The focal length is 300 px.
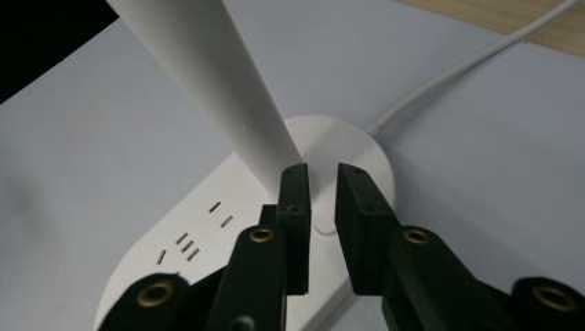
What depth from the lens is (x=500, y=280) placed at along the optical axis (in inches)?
5.49

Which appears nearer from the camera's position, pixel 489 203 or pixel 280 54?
pixel 489 203

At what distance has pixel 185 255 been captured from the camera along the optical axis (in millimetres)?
158

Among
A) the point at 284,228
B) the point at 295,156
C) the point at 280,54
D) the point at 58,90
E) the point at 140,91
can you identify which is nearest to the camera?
the point at 284,228

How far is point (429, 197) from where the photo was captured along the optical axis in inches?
6.57

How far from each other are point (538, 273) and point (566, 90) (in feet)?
0.363

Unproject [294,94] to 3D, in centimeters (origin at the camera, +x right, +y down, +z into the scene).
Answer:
(0.2, -5.5, 23.4)

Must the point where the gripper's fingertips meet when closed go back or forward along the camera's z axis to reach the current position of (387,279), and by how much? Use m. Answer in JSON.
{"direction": "back", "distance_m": 0.039}

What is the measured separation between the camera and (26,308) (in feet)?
0.683

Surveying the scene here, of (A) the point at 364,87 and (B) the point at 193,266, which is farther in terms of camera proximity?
(A) the point at 364,87

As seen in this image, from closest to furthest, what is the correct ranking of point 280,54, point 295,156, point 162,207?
point 295,156 < point 162,207 < point 280,54

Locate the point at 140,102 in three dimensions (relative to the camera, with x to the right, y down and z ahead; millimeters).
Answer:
(-145, -60, 285)

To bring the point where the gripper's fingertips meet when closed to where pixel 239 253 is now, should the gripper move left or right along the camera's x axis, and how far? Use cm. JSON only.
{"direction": "left", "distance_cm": 2.0}

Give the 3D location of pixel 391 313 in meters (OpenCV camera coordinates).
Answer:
(0.023, 0.035, 0.069)

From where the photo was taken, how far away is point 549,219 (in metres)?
0.145

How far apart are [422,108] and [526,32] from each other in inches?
3.38

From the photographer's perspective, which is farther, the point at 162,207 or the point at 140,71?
the point at 140,71

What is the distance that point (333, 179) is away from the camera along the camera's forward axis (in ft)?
0.508

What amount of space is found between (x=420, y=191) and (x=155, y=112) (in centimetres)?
23.0

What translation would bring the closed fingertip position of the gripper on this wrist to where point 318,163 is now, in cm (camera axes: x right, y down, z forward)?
(0.5, -0.8, 5.0)

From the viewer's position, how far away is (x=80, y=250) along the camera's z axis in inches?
8.63

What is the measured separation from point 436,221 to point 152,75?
287mm

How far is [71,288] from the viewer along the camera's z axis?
0.674ft

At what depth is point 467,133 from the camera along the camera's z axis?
0.586 feet

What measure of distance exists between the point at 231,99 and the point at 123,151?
21.5 centimetres

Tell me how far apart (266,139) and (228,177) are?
7.7 centimetres

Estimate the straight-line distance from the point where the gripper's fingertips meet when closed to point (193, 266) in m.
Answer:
0.085
